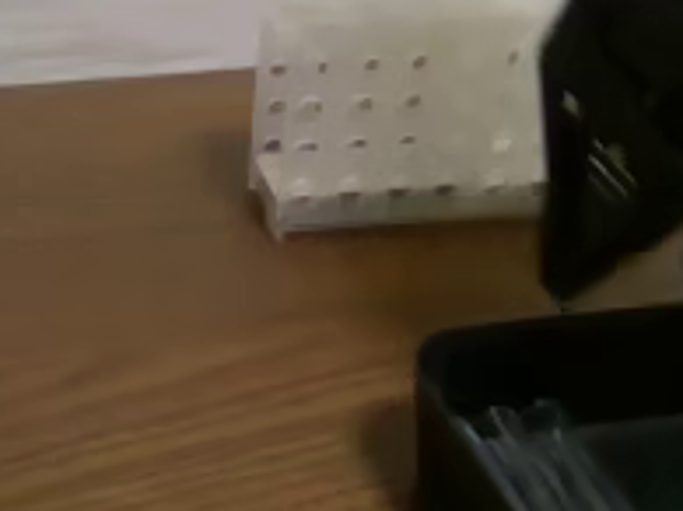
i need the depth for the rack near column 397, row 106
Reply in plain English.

The camera is 495 millimetres from the rack near column 397, row 106.

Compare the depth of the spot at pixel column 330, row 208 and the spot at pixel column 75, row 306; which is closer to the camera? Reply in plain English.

The spot at pixel column 75, row 306 is the nearer one.

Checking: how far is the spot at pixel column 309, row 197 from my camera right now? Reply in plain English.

Approximately 503 millimetres.

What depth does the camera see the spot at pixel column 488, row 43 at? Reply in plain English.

Roughly 496 millimetres from the viewpoint.

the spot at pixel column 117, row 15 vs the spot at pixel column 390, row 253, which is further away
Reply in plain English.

The more distant is the spot at pixel column 117, row 15.

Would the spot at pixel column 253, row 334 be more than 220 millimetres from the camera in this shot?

yes

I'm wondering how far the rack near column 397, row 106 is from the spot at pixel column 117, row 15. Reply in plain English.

Around 205 millimetres, point to point.

